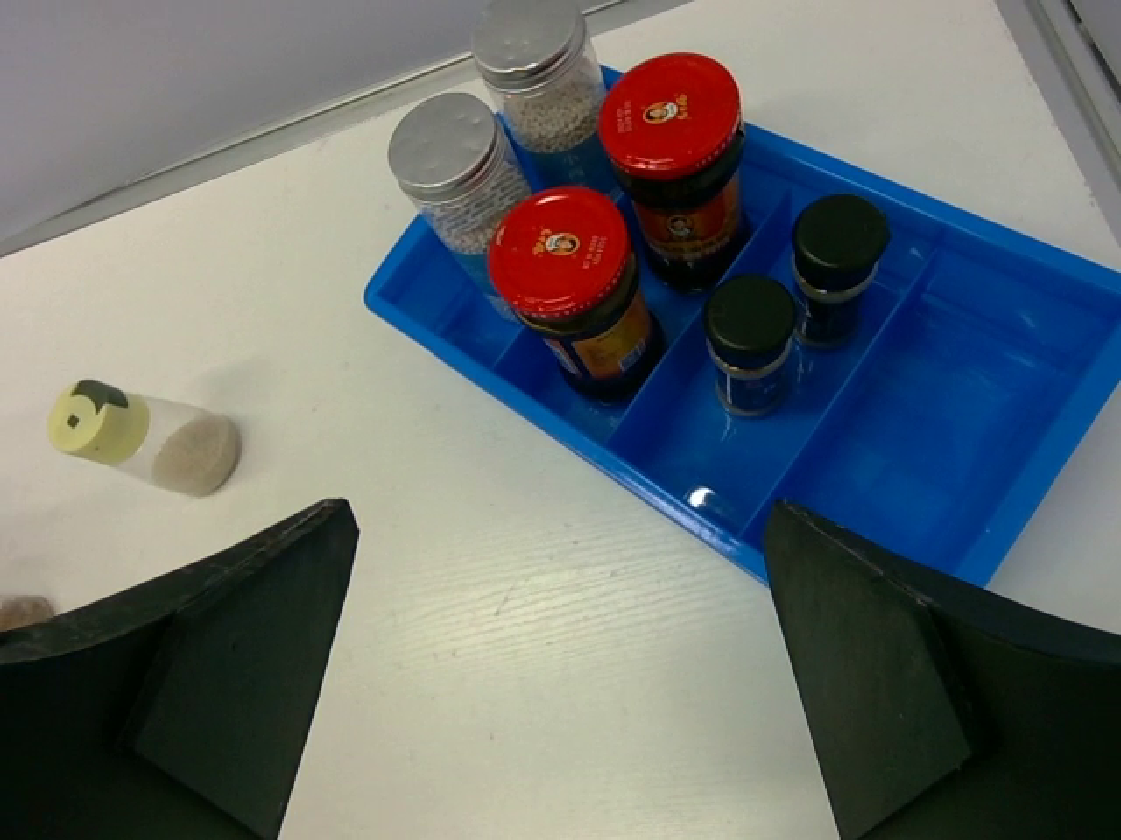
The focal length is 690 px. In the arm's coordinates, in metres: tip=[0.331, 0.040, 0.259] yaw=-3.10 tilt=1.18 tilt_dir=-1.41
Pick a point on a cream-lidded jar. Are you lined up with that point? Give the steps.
Cream-lidded jar: pixel (130, 433)
Spot straight below the gripper: (691, 591)
Gap right in the image ~ -0.327 m
Gap up in the image ~ 0.096 m
Image right, in the arm's axes = (cos(yaw), sin(yaw)) = (cos(-3.10), sin(-3.10)) = (-0.999, -0.042)
Image up, in the arm's axes = (-sin(yaw), cos(yaw)) = (0.042, -0.999)
Move = gap right * image right + gap up * image up = -0.327 * (-0.999, -0.042) + 0.096 * (0.042, -0.999) = (0.331, -0.082) m
New position = tip + move = (0.331, 0.040) + (0.331, -0.082) = (0.662, -0.042) m
Distance to move = sqrt(0.331**2 + (-0.082)**2) = 0.341 m
Lined up (within 0.02 m)? 0.341 >= 0.02, so no
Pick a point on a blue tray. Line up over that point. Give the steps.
Blue tray: pixel (981, 438)
Spot straight below the gripper: (691, 591)
Gap right in the image ~ 0.158 m
Gap up in the image ~ 0.074 m
Image right, in the arm's axes = (cos(yaw), sin(yaw)) = (cos(-3.10), sin(-3.10)) = (-0.999, -0.042)
Image up, in the arm's axes = (-sin(yaw), cos(yaw)) = (0.042, -0.999)
Move = gap right * image right + gap up * image up = 0.158 * (-0.999, -0.042) + 0.074 * (0.042, -0.999) = (-0.155, -0.081) m
New position = tip + move = (0.331, 0.040) + (-0.155, -0.081) = (0.176, -0.041) m
Distance to move = sqrt((-0.155)**2 + (-0.081)**2) = 0.175 m
Lined up already (within 0.02 m)? 0.175 >= 0.02, so no
